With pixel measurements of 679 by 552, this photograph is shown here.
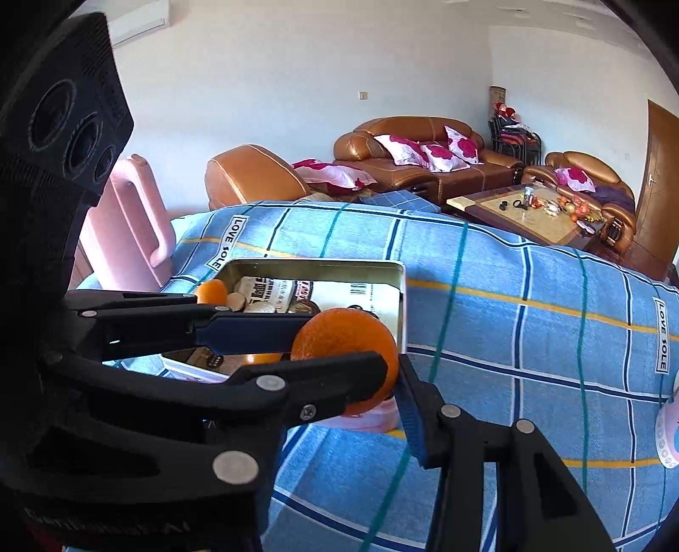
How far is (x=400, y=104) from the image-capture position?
7.335 feet

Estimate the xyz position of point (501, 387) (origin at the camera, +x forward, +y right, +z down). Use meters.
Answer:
(0.177, 0.132, 0.079)

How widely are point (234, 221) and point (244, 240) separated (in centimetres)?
5.0

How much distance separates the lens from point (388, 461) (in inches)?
5.86

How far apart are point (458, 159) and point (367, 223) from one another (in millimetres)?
2366

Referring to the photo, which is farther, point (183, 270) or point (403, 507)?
point (183, 270)

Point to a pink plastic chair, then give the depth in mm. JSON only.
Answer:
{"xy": [132, 221], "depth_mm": 269}

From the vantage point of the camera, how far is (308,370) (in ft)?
0.237

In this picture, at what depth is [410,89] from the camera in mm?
2168

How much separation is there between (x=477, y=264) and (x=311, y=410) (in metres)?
0.240

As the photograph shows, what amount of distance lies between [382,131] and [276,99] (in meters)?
1.003

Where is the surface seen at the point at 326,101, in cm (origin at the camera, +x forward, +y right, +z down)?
(193.5, -14.8, -175.8)

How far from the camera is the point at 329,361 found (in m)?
0.078

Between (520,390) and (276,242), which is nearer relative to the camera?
(520,390)

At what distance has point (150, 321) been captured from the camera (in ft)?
0.270

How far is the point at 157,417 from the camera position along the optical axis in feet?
0.122

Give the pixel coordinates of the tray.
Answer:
(401,293)

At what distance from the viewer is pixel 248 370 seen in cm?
6.2

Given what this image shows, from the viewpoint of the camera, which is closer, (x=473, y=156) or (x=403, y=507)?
(x=403, y=507)
